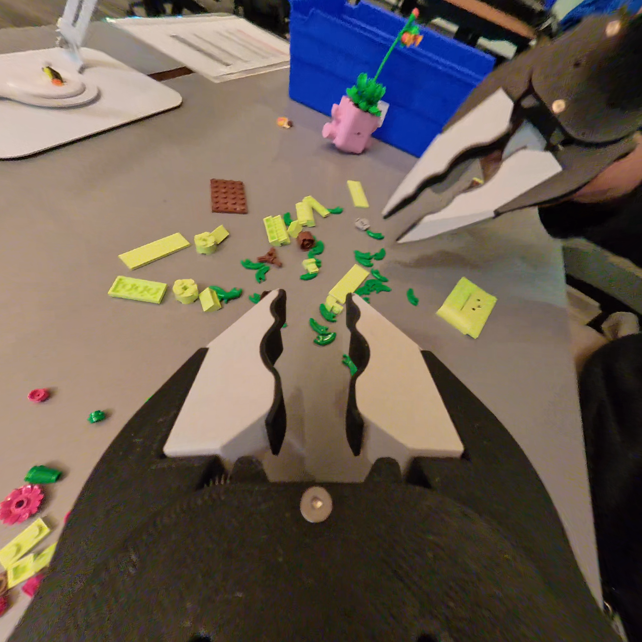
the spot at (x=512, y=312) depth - 28cm
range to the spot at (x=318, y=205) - 29cm
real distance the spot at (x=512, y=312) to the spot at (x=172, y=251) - 32cm
